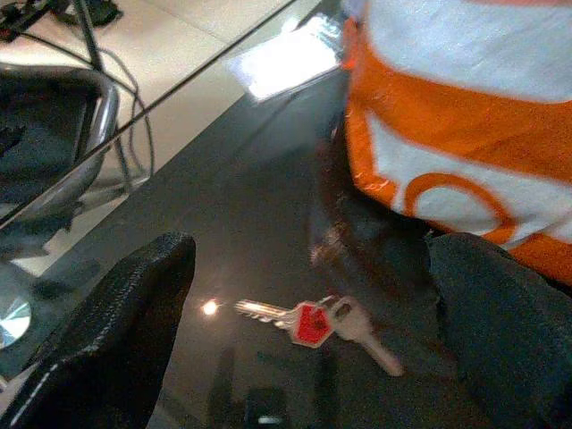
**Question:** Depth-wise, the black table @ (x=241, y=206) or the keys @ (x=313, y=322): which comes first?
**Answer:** keys

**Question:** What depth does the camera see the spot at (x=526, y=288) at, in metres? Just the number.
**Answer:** 0.069

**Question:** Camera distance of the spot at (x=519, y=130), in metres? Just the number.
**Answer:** 0.134

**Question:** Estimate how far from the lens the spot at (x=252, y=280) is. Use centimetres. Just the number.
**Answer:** 21.5

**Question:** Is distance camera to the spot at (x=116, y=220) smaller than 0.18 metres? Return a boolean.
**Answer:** false

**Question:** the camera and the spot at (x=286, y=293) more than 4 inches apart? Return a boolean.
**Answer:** true

